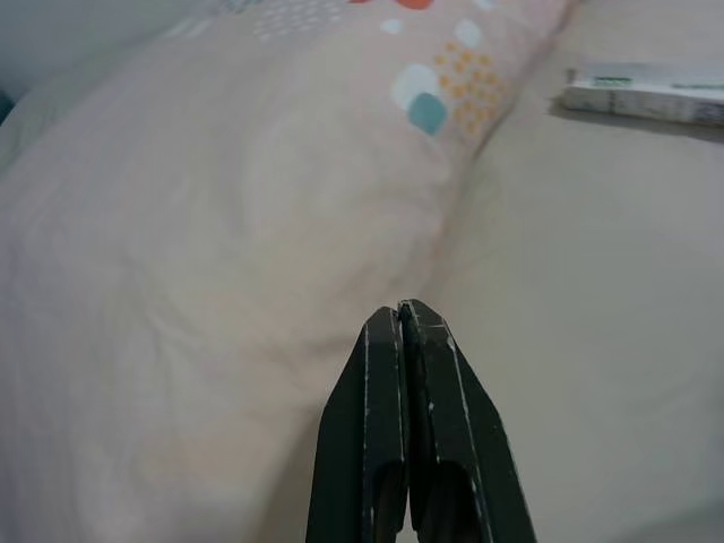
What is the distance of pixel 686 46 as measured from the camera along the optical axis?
36.6cm

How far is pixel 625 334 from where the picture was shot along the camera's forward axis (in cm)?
24.8

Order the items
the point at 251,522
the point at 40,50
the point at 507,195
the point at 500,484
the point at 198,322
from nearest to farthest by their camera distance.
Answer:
the point at 500,484
the point at 251,522
the point at 198,322
the point at 507,195
the point at 40,50

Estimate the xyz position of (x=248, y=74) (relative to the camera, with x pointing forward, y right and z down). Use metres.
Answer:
(0.254, -0.064, -0.109)

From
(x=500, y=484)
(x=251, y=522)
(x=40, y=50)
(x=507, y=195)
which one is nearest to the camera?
(x=500, y=484)

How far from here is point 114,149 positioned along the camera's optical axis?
0.253 m

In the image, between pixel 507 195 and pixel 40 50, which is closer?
pixel 507 195

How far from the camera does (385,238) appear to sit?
21.6 cm

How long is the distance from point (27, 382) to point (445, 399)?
7.72 inches

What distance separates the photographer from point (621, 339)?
9.72 inches

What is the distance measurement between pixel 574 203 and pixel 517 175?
0.044 m

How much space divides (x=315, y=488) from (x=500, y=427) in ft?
0.095

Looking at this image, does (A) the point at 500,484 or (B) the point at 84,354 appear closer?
(A) the point at 500,484

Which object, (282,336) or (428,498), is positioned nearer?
(428,498)

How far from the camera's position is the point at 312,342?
7.03 inches

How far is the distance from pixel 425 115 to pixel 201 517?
0.206m

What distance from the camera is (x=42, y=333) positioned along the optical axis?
19.6 cm

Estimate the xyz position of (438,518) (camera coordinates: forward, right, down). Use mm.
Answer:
(69, 11, 37)

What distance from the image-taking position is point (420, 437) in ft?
0.235

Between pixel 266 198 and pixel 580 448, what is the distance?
0.626 ft

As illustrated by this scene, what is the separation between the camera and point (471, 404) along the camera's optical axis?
0.072m

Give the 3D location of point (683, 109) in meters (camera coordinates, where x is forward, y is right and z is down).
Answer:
(0.305, 0.213, -0.108)

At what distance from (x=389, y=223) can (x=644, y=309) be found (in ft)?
0.502
